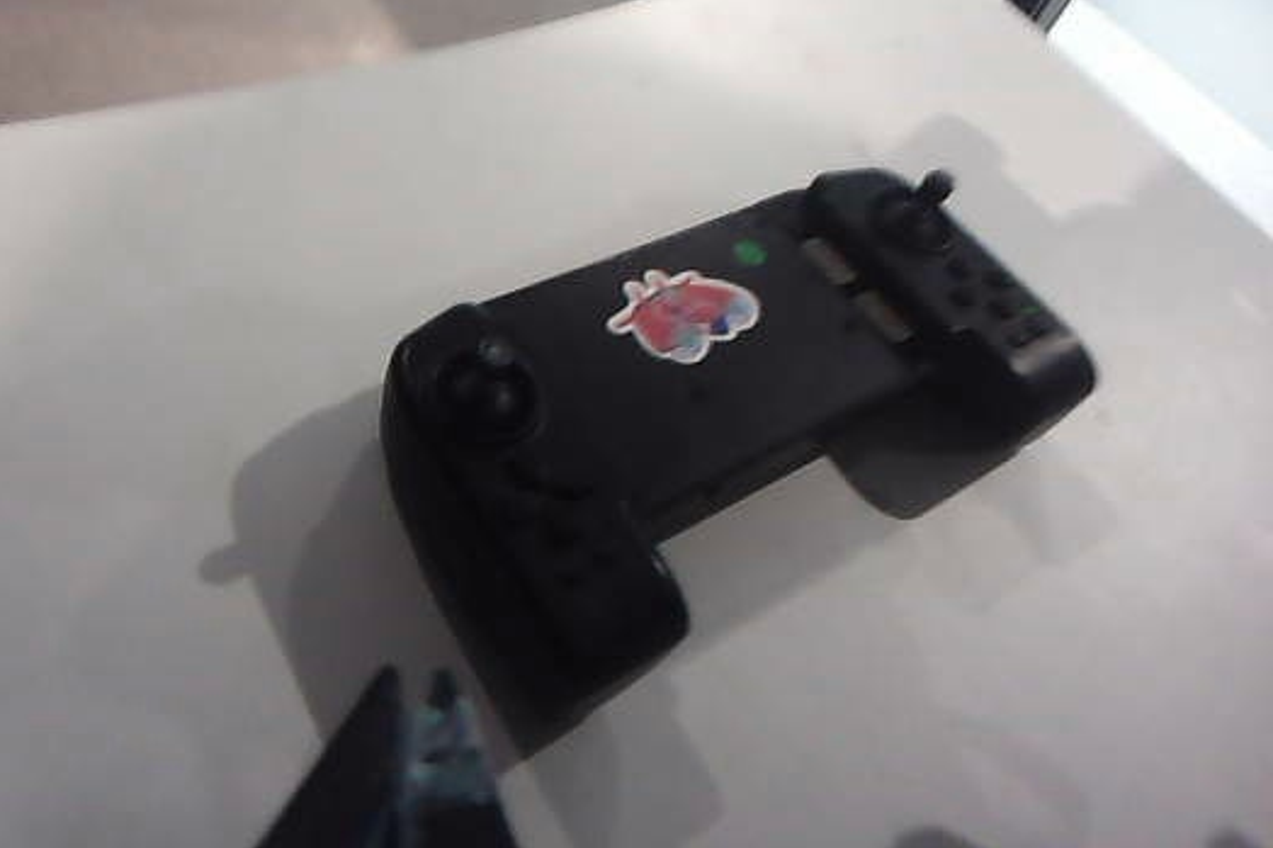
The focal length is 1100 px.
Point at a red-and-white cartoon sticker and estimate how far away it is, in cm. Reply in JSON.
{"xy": [681, 314], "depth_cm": 33.4}
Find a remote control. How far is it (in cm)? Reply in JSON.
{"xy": [579, 414], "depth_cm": 29.7}
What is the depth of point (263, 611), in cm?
27.8
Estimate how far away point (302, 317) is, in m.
0.338
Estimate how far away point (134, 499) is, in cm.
28.9
